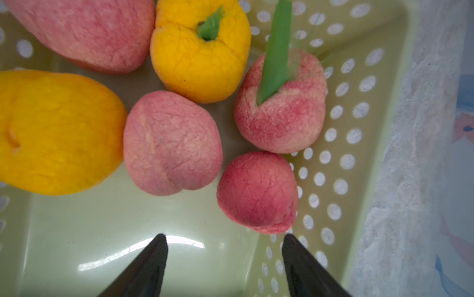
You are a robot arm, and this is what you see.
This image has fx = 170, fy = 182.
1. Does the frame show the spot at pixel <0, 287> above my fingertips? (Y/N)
N
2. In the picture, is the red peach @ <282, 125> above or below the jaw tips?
above
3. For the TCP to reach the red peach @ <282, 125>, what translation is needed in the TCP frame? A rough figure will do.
right by 3 centimeters / up by 6 centimeters / forward by 3 centimeters
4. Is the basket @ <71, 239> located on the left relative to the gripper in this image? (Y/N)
Y
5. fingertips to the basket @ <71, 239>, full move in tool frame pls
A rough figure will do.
left by 12 centimeters / down by 3 centimeters / forward by 2 centimeters
